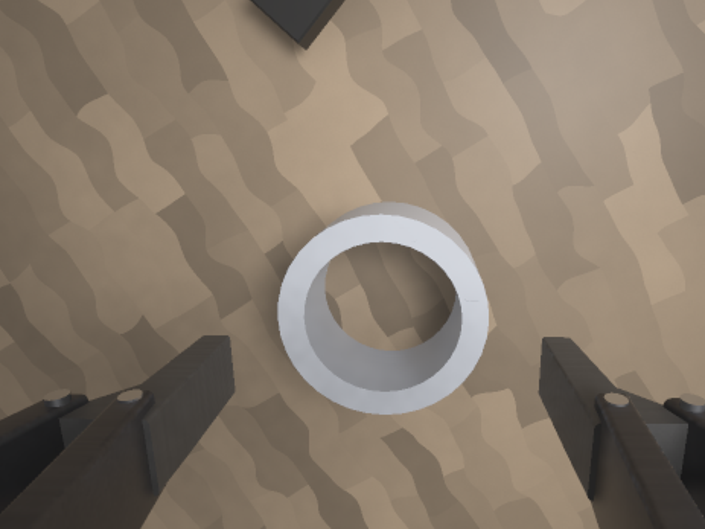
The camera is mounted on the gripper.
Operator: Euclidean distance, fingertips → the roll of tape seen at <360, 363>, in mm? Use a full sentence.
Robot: Measured at the fingertips, my distance to the roll of tape seen at <360, 363> is 130 millimetres.
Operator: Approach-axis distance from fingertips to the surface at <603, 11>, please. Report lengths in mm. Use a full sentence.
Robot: In the pointing direction, the distance still to close between the jaws and the surface at <603, 11> is 138 millimetres.
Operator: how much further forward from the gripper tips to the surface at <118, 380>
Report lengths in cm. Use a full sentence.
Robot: The forward offset of the surface at <118, 380> from the gripper's fingertips along the gripper's axis is 14.0 centimetres.
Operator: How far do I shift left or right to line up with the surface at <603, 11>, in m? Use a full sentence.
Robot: Seen from the wrist camera, the surface at <603, 11> is offset from the fingertips by 0.101 metres to the right.
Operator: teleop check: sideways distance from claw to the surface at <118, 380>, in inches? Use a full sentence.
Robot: In the left-right direction, the surface at <118, 380> is displaced from the claw by 6.9 inches to the left.
